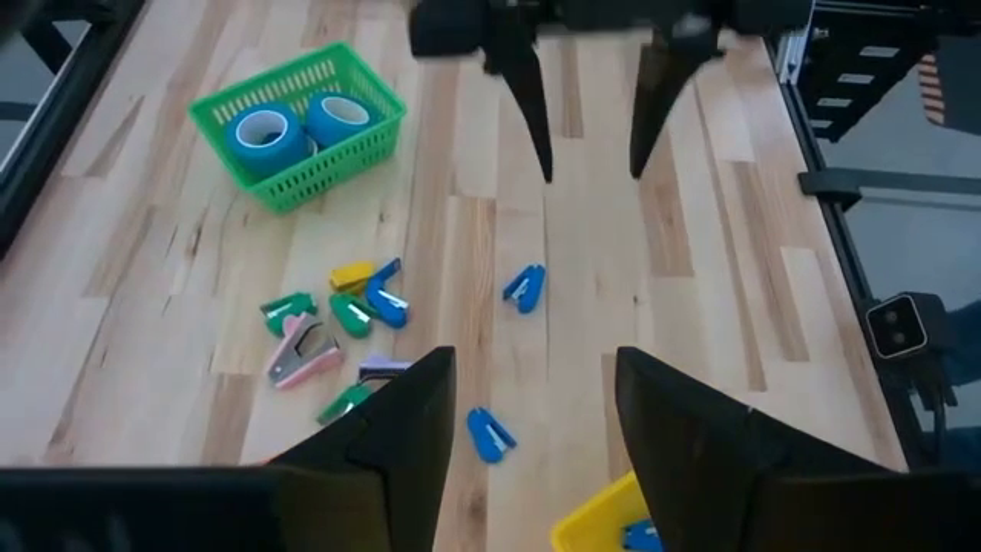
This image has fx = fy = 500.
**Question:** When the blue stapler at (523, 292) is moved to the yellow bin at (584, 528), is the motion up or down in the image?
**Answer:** down

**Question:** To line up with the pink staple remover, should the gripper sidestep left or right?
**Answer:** left

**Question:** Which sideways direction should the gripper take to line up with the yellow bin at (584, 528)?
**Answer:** right

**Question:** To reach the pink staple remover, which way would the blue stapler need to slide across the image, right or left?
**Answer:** left

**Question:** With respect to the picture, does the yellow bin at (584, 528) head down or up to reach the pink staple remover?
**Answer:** up

